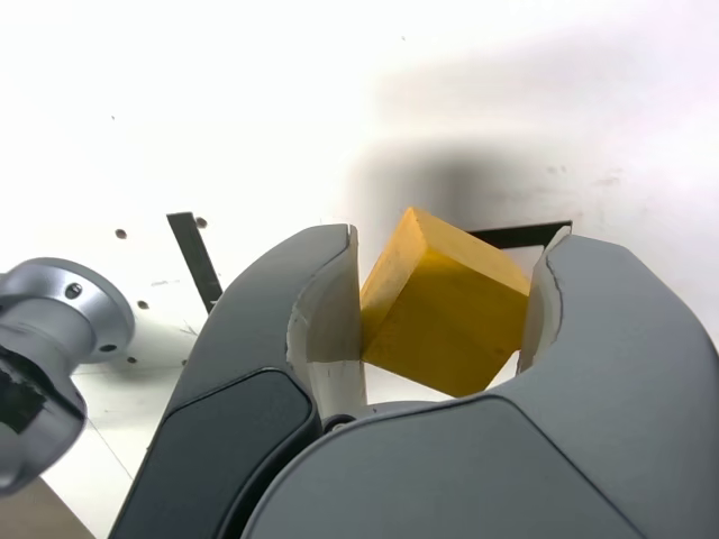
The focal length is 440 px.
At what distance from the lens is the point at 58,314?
0.331m

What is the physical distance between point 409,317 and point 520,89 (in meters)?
0.206

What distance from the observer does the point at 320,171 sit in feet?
0.972

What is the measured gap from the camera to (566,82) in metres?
0.260

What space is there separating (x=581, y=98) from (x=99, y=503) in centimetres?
66.4

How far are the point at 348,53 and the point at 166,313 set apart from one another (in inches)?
9.95

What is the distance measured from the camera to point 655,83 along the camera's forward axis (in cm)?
25.8

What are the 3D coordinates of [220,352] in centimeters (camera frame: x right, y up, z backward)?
(-2.5, -1.5, -8.0)

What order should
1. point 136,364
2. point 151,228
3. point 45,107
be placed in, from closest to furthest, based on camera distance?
point 45,107 → point 151,228 → point 136,364

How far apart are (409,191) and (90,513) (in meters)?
0.583

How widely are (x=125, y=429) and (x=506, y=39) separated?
0.491 meters

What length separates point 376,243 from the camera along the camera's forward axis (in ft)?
1.063

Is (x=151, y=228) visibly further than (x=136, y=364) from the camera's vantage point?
No

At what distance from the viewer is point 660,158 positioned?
283 millimetres

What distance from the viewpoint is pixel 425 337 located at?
4.83 inches

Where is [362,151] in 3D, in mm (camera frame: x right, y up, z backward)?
(4, 78, -288)

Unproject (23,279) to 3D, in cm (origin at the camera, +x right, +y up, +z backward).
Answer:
(-25.7, -0.7, -33.5)

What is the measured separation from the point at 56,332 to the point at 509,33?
0.367 m

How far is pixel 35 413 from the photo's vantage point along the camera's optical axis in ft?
0.943

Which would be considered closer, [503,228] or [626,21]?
[626,21]

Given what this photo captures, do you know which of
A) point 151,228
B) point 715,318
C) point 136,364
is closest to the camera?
point 151,228

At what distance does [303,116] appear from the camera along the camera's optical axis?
0.277 meters

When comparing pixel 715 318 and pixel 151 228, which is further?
pixel 715 318
